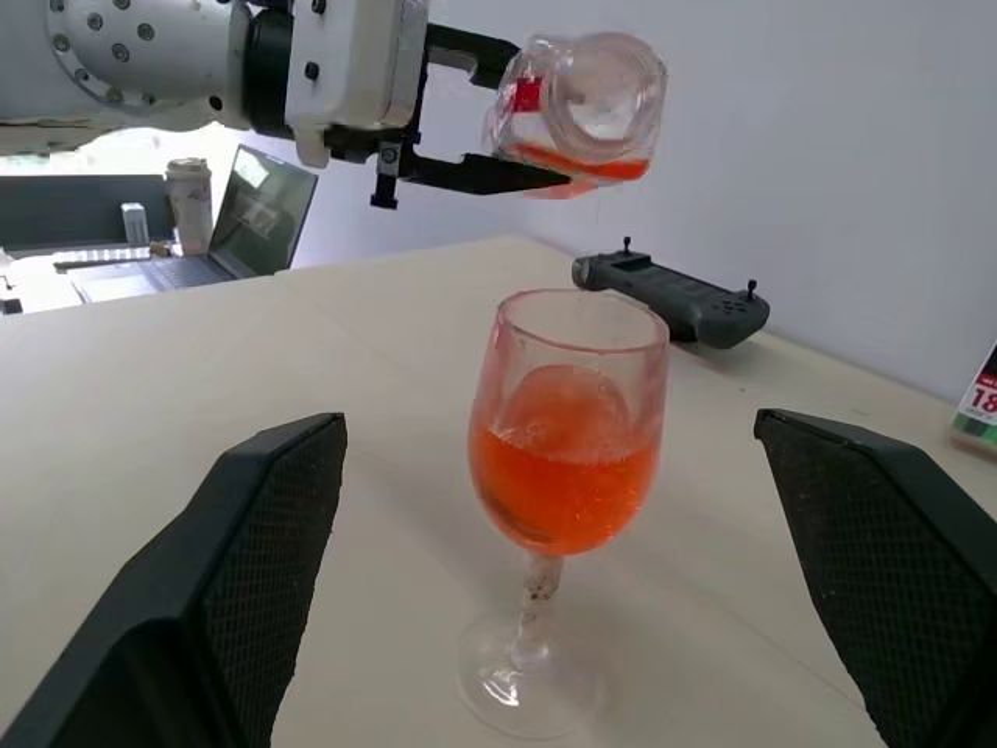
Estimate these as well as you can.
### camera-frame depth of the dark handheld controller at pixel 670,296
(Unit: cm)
61.3 cm

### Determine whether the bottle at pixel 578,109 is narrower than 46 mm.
No

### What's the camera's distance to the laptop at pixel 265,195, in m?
1.062 m

